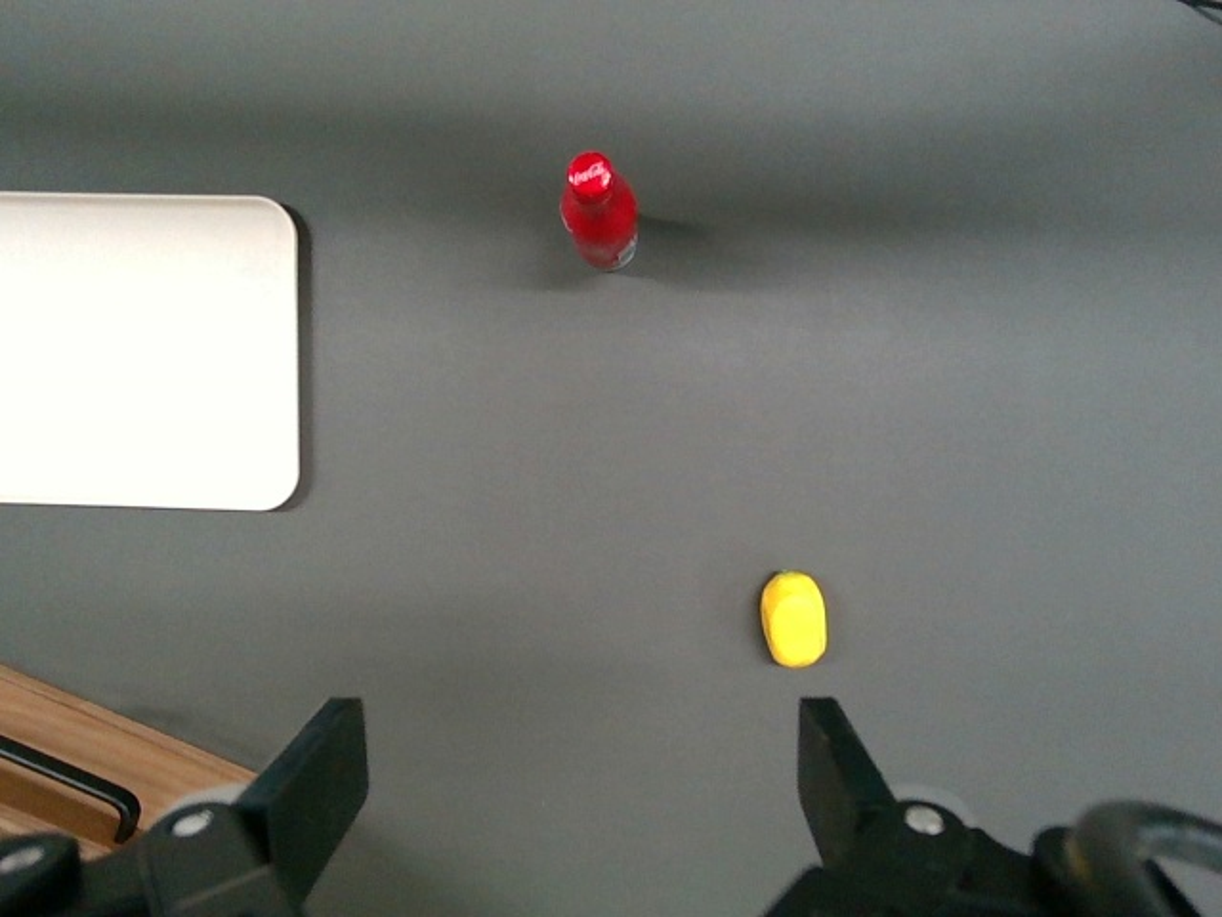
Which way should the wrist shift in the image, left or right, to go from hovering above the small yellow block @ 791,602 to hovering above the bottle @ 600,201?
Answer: left
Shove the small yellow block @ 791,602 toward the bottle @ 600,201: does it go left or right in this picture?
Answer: left
